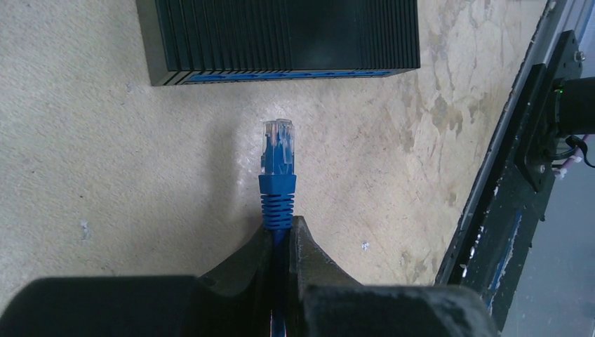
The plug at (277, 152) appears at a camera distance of 0.12 m.
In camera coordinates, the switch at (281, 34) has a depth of 0.12 m.
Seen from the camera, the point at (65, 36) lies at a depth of 0.10 m.
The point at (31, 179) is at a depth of 0.10 m.
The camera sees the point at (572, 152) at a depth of 0.36 m.
